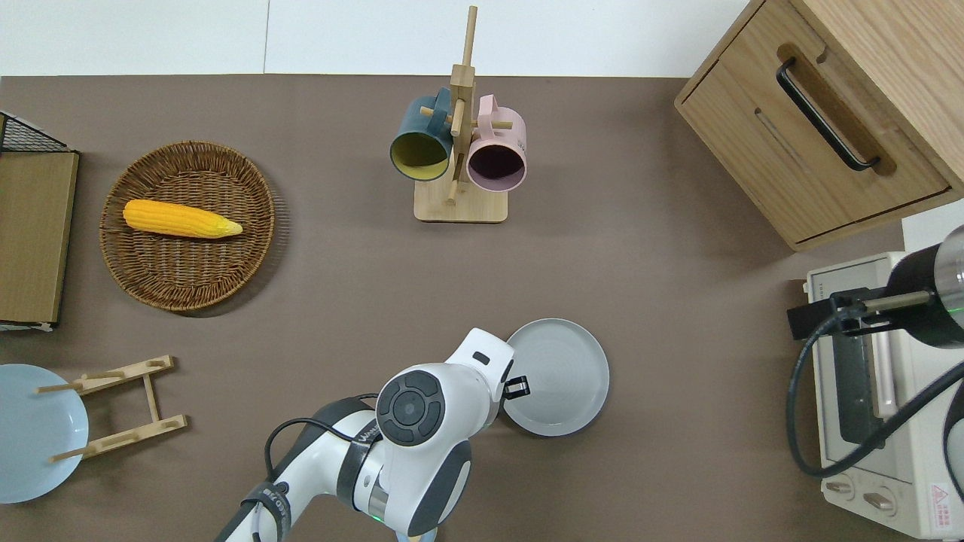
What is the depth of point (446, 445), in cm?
51.6
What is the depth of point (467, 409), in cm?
53.1
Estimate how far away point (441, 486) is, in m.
0.52
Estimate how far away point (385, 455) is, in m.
0.50
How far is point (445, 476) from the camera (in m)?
0.52
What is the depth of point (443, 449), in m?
0.51
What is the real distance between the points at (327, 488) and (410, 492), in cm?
10.2
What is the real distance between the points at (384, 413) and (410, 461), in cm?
5.2
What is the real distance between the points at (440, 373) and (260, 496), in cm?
20.0
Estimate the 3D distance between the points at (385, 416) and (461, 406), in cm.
7.4
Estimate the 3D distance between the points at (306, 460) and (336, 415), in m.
0.05
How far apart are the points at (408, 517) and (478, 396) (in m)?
0.14
